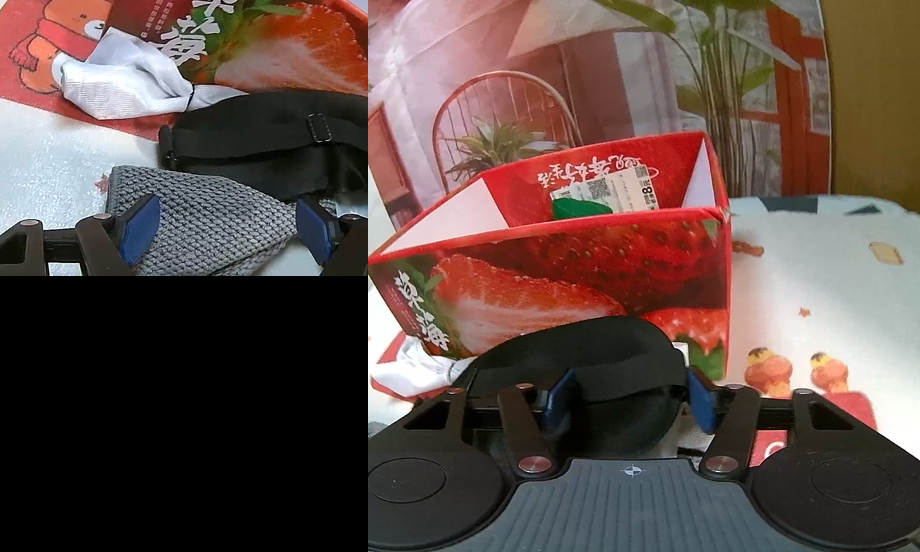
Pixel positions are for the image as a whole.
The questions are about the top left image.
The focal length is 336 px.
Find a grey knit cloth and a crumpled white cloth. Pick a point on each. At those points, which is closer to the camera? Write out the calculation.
Grey knit cloth: pixel (207, 223), depth ≈ 16.4 cm
Crumpled white cloth: pixel (126, 84), depth ≈ 19.9 cm
Compare the depths: 16.4 < 19.9
Closer: grey knit cloth
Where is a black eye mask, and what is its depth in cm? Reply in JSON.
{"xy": [278, 142], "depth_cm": 22.2}
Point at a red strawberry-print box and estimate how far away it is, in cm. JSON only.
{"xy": [269, 17], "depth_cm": 21.5}
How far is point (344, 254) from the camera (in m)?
0.08
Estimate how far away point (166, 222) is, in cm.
15.7
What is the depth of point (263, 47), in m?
0.23
